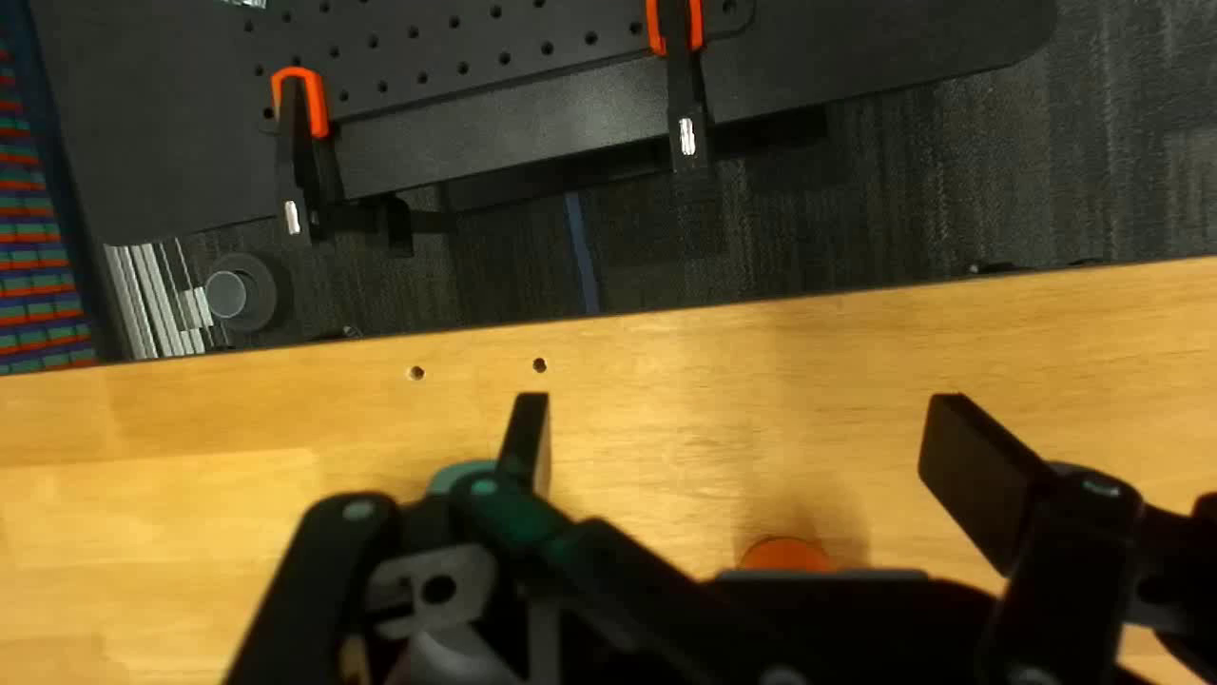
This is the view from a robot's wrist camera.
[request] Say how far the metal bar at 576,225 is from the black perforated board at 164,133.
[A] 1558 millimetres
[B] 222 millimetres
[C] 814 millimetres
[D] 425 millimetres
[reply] [C]
